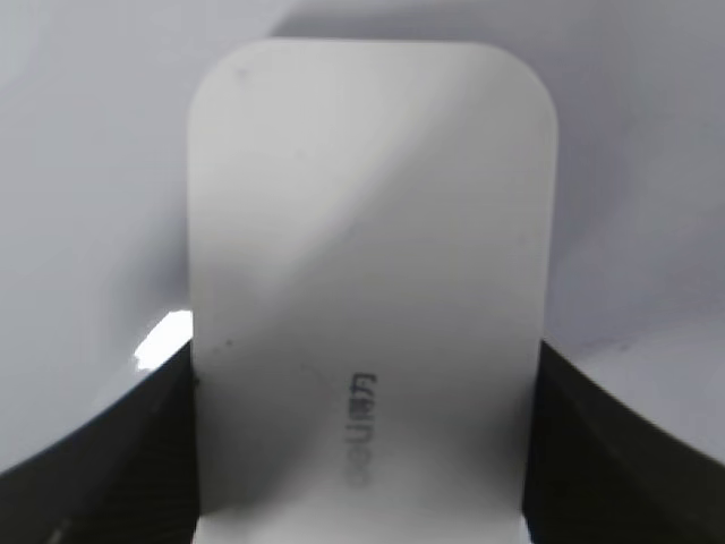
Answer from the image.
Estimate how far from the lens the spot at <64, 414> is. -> I'd say 14.7 cm.
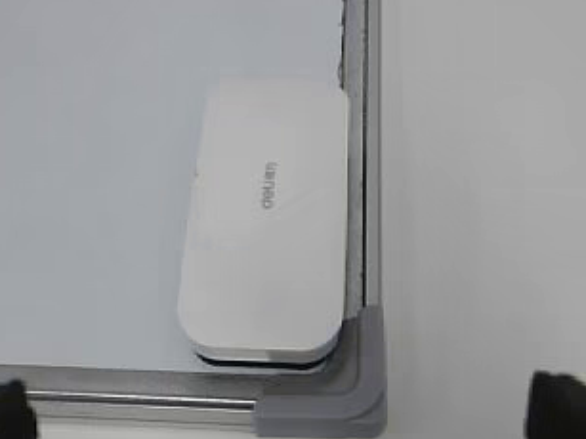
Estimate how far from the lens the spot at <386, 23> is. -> I'd say 46.5 cm.
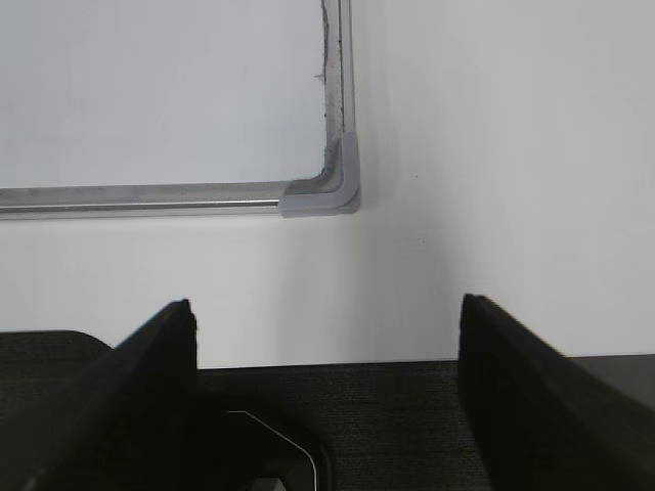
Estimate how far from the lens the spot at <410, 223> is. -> I'd say 29.6 cm.
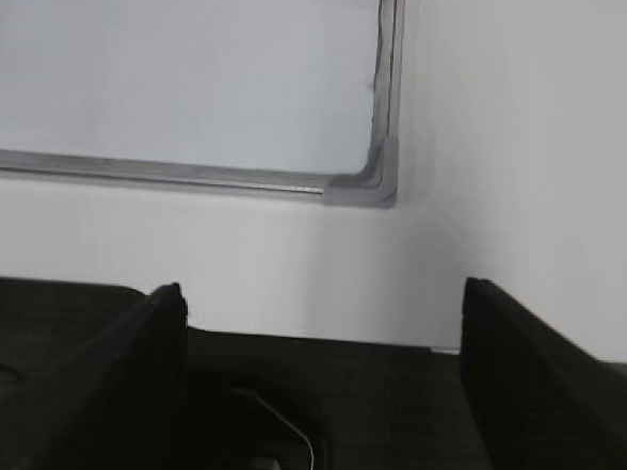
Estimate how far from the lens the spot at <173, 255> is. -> I'd say 34.2 cm.
